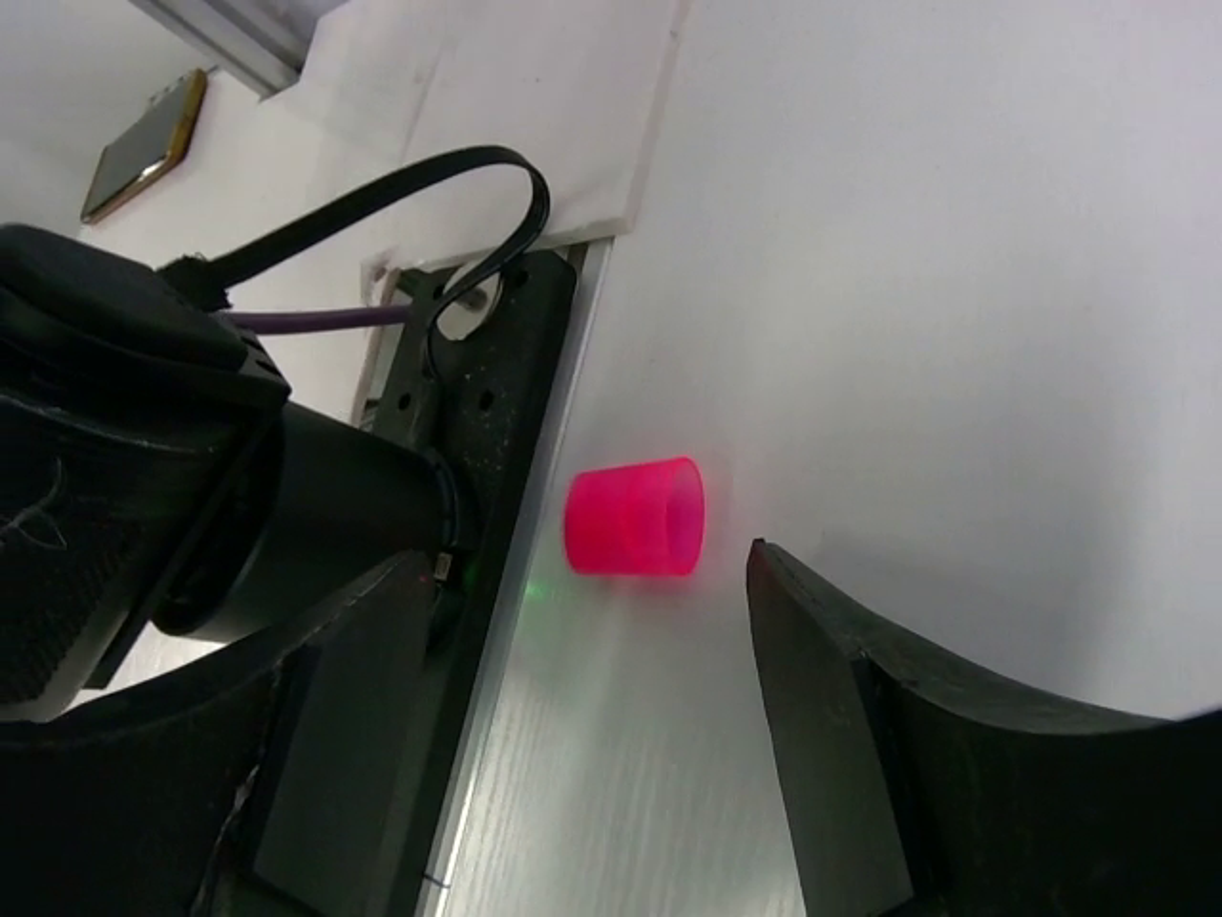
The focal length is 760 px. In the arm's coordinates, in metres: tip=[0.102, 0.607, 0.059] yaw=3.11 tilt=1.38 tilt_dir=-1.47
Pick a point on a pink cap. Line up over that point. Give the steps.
Pink cap: at (634, 516)
Spot straight below the gripper: (670, 598)
Offset right in the image ≈ 0.001 m
Offset up in the image ≈ 0.015 m
Image right, in the arm's axes = (cos(yaw), sin(yaw)) = (cos(3.11), sin(3.11)) = (-1.000, 0.032)
Image up, in the arm's axes = (-sin(yaw), cos(yaw)) = (-0.032, -1.000)
Move = offset right · image right + offset up · image up = 0.001 · (-1.000, 0.032) + 0.015 · (-0.032, -1.000) = (-0.001, -0.015) m
Target = tip + move = (0.102, 0.607) + (-0.001, -0.015) = (0.101, 0.592) m
Length of the move = √((-0.001)² + (-0.015)²) = 0.015 m
Lined up before moving (within 0.02 m)? 0.015 < 0.02, so yes
